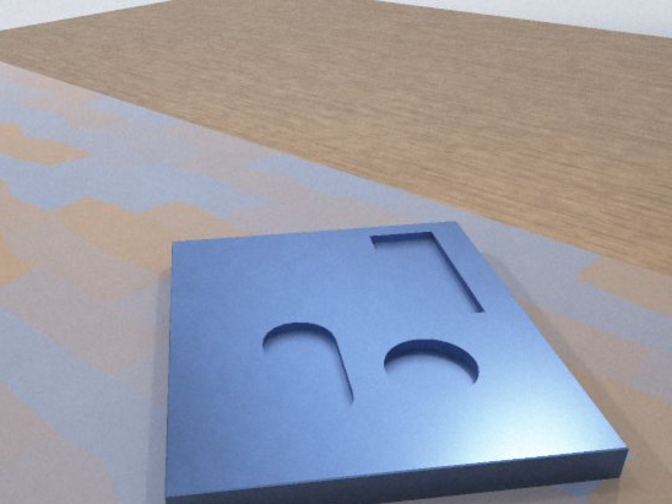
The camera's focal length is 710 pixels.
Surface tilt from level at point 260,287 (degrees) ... 0 deg
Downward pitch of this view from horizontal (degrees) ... 28 deg
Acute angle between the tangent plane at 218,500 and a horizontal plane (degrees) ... 90 deg
